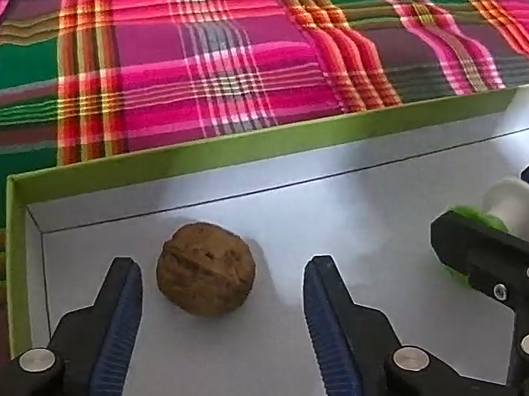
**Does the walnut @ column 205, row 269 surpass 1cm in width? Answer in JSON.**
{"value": true}

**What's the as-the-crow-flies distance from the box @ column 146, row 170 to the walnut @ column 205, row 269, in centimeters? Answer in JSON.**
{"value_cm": 3.7}

